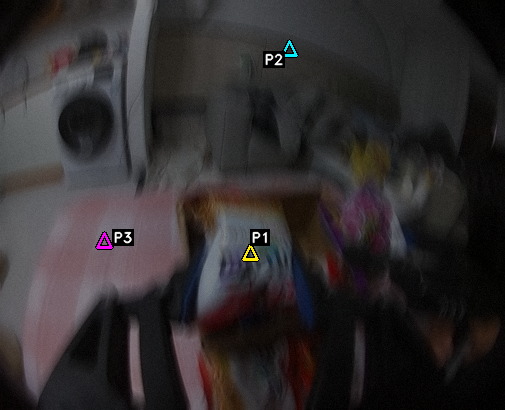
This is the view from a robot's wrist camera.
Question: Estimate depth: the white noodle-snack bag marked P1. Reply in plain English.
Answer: Looking through the camera, the white noodle-snack bag marked P1 is about 113 mm away.

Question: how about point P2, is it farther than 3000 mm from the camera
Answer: No

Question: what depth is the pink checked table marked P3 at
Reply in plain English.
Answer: The pink checked table marked P3 lies at roughly 288 mm from the camera.

